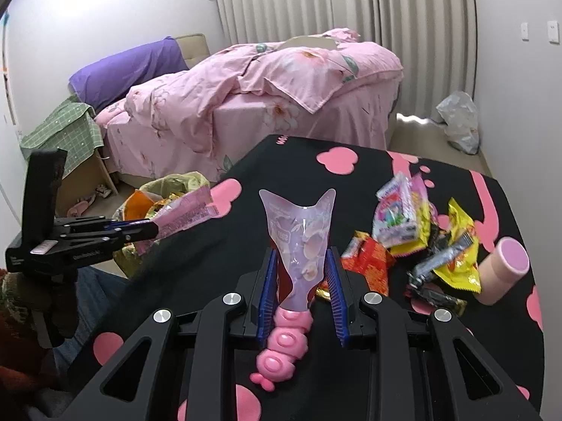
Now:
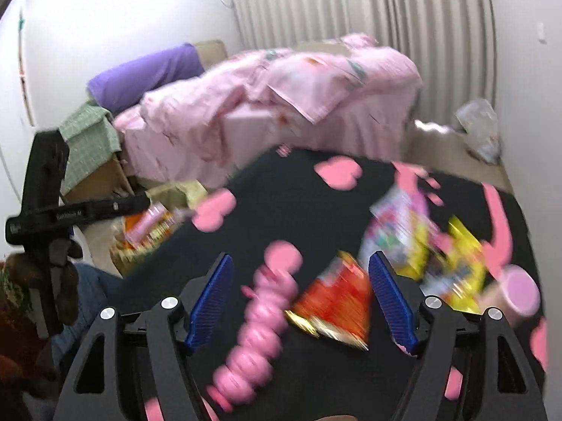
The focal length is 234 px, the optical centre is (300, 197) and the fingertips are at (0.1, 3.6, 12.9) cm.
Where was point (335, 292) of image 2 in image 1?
[358, 266]
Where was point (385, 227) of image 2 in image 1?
[392, 208]
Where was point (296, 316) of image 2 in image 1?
[323, 291]
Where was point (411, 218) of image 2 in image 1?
[415, 199]
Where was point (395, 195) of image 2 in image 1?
[398, 179]
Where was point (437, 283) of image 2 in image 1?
[443, 254]
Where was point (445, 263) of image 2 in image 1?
[447, 238]
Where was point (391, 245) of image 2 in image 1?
[399, 224]
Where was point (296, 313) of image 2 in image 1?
[323, 289]
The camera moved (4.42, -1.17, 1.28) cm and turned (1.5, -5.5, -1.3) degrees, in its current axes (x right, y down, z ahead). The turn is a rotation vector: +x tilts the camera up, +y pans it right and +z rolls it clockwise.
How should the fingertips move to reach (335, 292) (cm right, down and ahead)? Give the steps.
Same point in image 1: (358, 266)
Lens distortion: small
With the camera's turn undone = (358, 266) rotated by (-1.5, 5.5, 1.3) degrees = (381, 276)
Parallax in x = 381 − 335 = 46 px
Pixels from centre = 381 − 300 = 81 px
Depth = (focal length × move right − pixels from centre × move ahead) ÷ parallax = (234 × 4.42 − 81 × 1.28) ÷ 46 = (1034.28 − 103.68) ÷ 46 = 930.6 ÷ 46 = 20.2 cm
Right of the camera ≈ 3.2 cm
Down from the camera ≈ 8.8 cm
From the fingertips = (right, down, depth) − fingertips = (3.2, 8.8, 20.2) − (0.1, 3.6, 12.9) = (3.1, 5.2, 7.3) cm
Is that point where the fingertips would close? no
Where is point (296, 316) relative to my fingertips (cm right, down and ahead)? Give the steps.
Same point in image 1: (323, 291)
Lens distortion: noticeable, but triangulation still works here
With the camera's turn undone = (323, 291) rotated by (-1.5, 5.5, 1.3) degrees = (344, 300)
Parallax in x = 344 − 296 = 48 px
Pixels from centre = 344 − 300 = 44 px
Depth = (focal length × move right − pixels from centre × move ahead) ÷ parallax = (234 × 4.42 − 44 × 1.28) ÷ 48 = (1034.28 − 56.32) ÷ 48 = 977.96 ÷ 48 = 20.4 cm
Right of the camera ≈ -0.4 cm
Down from the camera ≈ 11.5 cm
From the fingertips = (right, down, depth) − fingertips = (-0.4, 11.5, 20.4) − (0.1, 3.6, 12.9) = (-0.5, 7.9, 7.5) cm
Is that point where the fingertips would close? no
